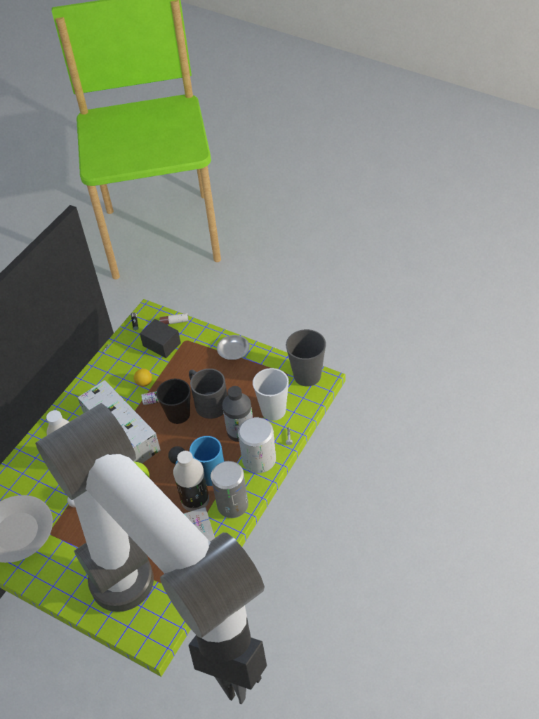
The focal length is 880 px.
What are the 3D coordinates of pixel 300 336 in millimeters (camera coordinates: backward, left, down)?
(-2028, -72, -53)

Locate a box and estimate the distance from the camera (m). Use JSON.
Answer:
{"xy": [160, 338], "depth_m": 2.118}

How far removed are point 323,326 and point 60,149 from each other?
1550 mm

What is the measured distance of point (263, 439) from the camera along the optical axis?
72.03 inches

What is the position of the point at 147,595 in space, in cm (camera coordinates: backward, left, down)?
(-173.1, 23.9, 46.3)

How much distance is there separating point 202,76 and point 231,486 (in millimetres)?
2832

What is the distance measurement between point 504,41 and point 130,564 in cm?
289.7

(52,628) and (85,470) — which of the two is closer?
(85,470)

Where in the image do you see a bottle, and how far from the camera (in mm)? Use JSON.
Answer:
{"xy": [191, 482], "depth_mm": 1772}

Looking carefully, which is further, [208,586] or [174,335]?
[174,335]

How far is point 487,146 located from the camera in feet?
11.877

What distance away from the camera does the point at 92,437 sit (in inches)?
47.47

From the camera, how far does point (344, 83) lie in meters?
3.987

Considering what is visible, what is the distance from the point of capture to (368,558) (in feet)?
8.050

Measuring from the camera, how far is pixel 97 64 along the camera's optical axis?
3.026 meters

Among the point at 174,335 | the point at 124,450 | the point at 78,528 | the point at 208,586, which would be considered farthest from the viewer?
the point at 174,335

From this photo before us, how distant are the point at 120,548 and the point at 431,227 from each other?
214.3cm

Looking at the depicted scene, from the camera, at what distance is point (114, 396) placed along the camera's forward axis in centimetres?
198.4

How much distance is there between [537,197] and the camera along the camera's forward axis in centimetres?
339.3
